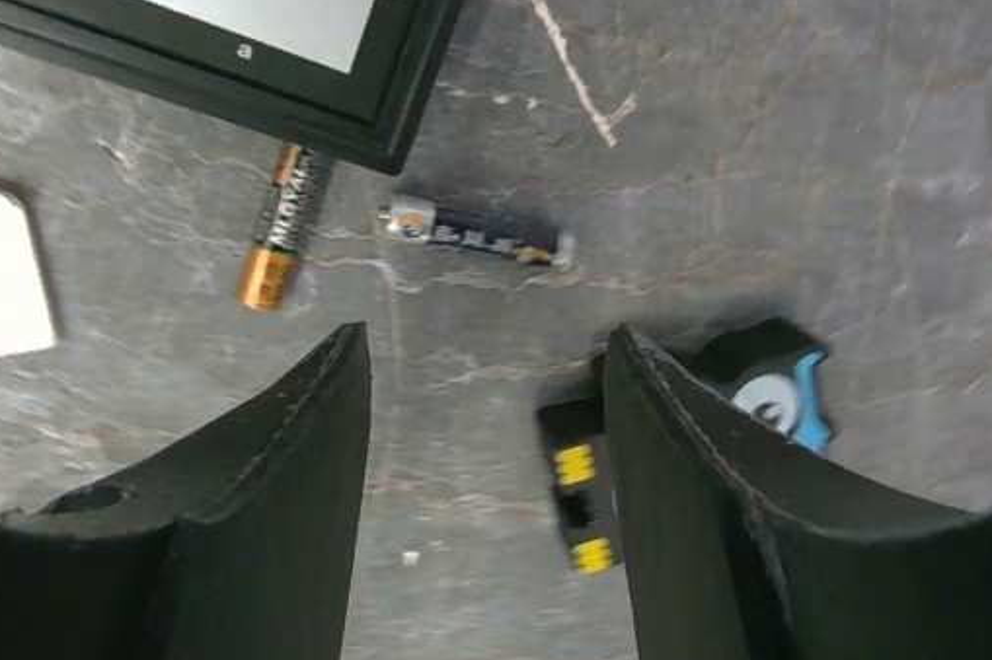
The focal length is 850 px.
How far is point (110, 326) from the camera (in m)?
0.175
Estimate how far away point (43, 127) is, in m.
0.163
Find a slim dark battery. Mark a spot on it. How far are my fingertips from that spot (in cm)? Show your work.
Where the fingertips would meet: at (487, 339), depth ≈ 15.0 cm
Slim dark battery: at (418, 220), depth ≈ 17.5 cm
Ahead = object depth - fingertip depth = 17.5 - 15.0 = 2.5 cm
Right of the fingertips ≈ -1.5 cm
Down from the fingertips ≈ -2.2 cm
Total distance = sqrt(ahead^2 + right^2 + down^2) = sqrt(2.5^2 + (-1.5)^2 + (-2.2)^2) = 3.7 cm
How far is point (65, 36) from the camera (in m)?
0.141
